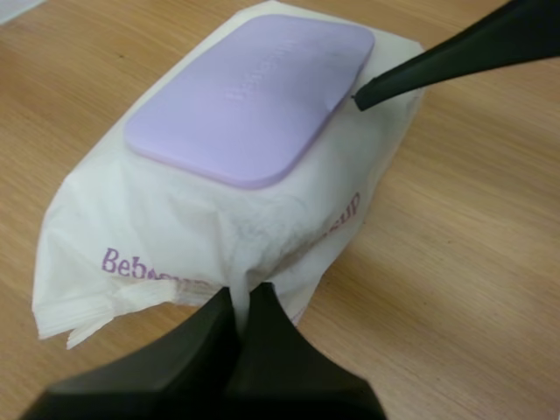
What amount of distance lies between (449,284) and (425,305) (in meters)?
0.02

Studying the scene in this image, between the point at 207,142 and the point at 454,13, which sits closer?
the point at 207,142

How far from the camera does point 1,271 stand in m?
0.19

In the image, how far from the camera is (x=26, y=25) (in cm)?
29.3

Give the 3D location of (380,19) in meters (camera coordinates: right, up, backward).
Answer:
(0.087, 0.175, -0.311)

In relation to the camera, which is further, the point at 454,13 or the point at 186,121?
the point at 454,13

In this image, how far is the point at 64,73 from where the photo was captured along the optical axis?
273mm

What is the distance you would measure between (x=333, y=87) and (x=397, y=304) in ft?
0.39

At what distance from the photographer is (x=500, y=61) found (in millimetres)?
93

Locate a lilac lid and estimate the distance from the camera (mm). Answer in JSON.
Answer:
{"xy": [249, 92], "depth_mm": 147}

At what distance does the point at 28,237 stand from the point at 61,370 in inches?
3.31

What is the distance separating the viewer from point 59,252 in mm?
150

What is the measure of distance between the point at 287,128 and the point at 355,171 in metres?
0.04

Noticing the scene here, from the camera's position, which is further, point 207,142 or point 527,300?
point 527,300

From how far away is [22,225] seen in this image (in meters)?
0.21

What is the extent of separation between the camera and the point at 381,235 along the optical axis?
8.14 inches

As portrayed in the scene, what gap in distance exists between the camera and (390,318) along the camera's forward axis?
0.18 meters

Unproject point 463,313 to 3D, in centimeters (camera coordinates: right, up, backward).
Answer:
(9.7, -5.7, -18.5)
